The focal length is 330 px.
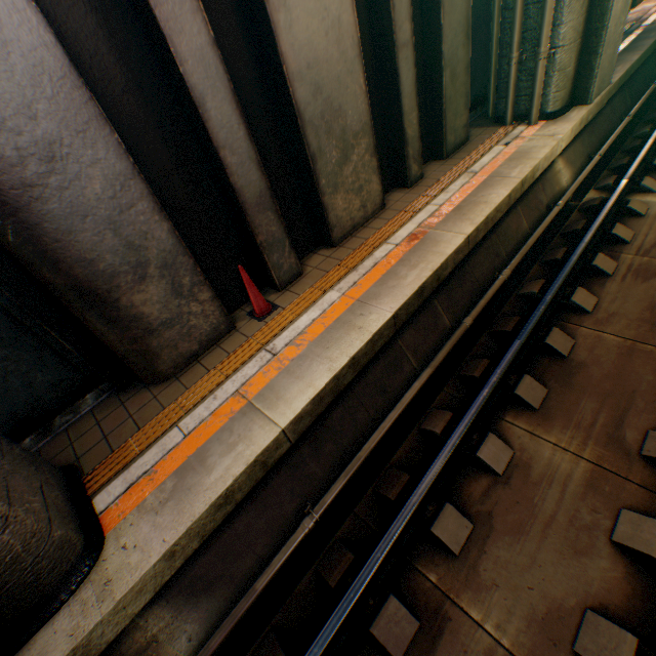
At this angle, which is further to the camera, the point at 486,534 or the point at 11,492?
the point at 486,534

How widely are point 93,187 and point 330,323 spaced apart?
9.67 ft

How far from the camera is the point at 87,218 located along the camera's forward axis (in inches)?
128

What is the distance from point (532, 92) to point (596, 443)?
7.47m

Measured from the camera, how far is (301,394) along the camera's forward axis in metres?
3.71

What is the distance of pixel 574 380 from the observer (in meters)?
4.27

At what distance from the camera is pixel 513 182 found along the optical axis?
5910 mm

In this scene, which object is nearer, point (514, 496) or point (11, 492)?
point (11, 492)

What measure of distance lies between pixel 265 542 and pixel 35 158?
169 inches

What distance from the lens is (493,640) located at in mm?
2816

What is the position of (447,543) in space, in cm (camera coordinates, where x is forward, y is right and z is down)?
(332, 121, 218)

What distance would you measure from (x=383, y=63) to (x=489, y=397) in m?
5.68

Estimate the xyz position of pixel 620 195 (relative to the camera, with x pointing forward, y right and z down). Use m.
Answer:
(6.59, 5.88, -2.67)

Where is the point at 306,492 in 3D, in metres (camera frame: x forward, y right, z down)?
(3.83, -0.25, 1.92)

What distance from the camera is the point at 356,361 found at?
13.2ft

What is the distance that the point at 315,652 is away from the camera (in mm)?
2781

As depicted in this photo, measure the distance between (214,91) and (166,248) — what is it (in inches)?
72.1

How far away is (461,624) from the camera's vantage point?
2.93m

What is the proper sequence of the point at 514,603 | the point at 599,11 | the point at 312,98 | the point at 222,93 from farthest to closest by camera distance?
1. the point at 599,11
2. the point at 312,98
3. the point at 222,93
4. the point at 514,603

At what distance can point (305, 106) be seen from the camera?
454 centimetres

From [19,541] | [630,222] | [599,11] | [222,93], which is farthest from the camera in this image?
[599,11]

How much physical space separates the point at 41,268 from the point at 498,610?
211 inches

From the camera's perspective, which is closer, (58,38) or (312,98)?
(58,38)
